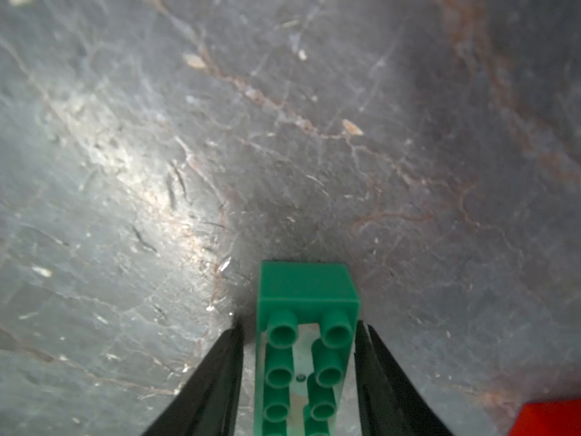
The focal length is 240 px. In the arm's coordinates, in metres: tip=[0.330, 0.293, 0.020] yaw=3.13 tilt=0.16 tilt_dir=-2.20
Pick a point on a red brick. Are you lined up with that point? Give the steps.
Red brick: at (577, 417)
Spot straight below the gripper: (295, 350)
Gap right in the picture ≈ 0.147 m
Gap up in the picture ≈ -0.055 m
Picture right, in the arm's axes = (cos(yaw), sin(yaw)) = (cos(3.13), sin(3.13)) = (-1.000, 0.012)
Picture up, in the arm's axes = (-sin(yaw), cos(yaw)) = (-0.012, -1.000)
Move = gap right × picture right + gap up × picture up = 0.147 × (-1.000, 0.012) + (-0.055) × (-0.012, -1.000) = (-0.146, 0.057) m
New position = tip + move = (0.330, 0.293) + (-0.146, 0.057) = (0.184, 0.350) m
Distance to move = √((-0.146)² + 0.057²) = 0.157 m
Lined up (within 0.02 m)? 0.157 ≥ 0.02, so no
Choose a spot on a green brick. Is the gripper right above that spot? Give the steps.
Green brick: at (305, 340)
Spot straight below the gripper: (295, 350)
Gap right in the picture ≈ 0.002 m
Gap up in the picture ≈ 0.016 m
Picture right, in the arm's axes = (cos(yaw), sin(yaw)) = (cos(3.13), sin(3.13)) = (-1.000, 0.012)
Picture up, in the arm's axes = (-sin(yaw), cos(yaw)) = (-0.012, -1.000)
Move = gap right × picture right + gap up × picture up = 0.002 × (-1.000, 0.012) + 0.016 × (-0.012, -1.000) = (-0.002, -0.016) m
New position = tip + move = (0.330, 0.293) + (-0.002, -0.016) = (0.328, 0.277) m
Distance to move = √((-0.002)² + (-0.016)²) = 0.016 m
Lined up (within 0.02 m)? 0.016 < 0.02, so yes
